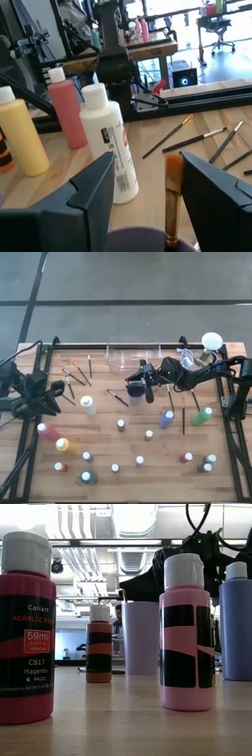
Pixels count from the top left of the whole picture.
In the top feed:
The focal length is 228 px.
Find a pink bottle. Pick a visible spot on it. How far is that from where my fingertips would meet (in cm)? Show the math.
Where the fingertips would meet: pixel (150, 162), depth ≈ 10.9 cm
Pink bottle: pixel (65, 105), depth ≈ 43.4 cm
Ahead = object depth - fingertip depth = 43.4 - 10.9 = 32.5 cm
Right of the fingertips ≈ -13.2 cm
Down from the fingertips ≈ -5.4 cm
Straight-line distance = √(ahead² + right² + down²) = √(32.5² + (-13.2)² + (-5.4)²) = 35.5 cm
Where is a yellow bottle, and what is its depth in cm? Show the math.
Pixel: (21, 136)
Edges: (0, 87), (37, 175)
Apparent size = √((37 - 0)² + (175 - 87)²) = 95 px
True size ≈ 16.5 cm
Depth = focal length · true size / apparent size = 228 · 16.5 / 95 = 39.6 cm
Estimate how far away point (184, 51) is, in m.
4.257
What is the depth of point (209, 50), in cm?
426.8
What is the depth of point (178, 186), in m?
0.098
